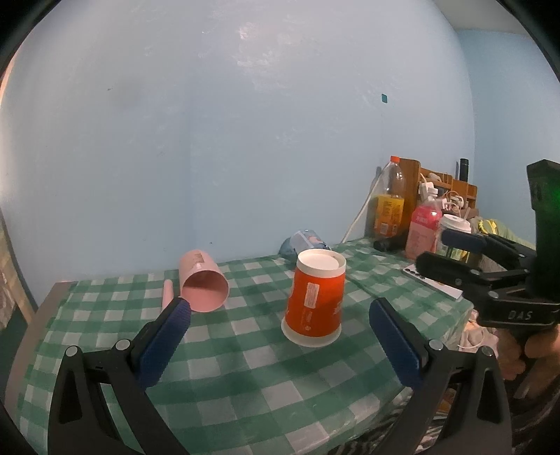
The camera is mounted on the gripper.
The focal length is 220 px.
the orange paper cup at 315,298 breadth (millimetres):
61
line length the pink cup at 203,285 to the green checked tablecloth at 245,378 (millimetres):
196
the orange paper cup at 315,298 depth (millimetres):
226
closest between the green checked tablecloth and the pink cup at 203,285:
green checked tablecloth
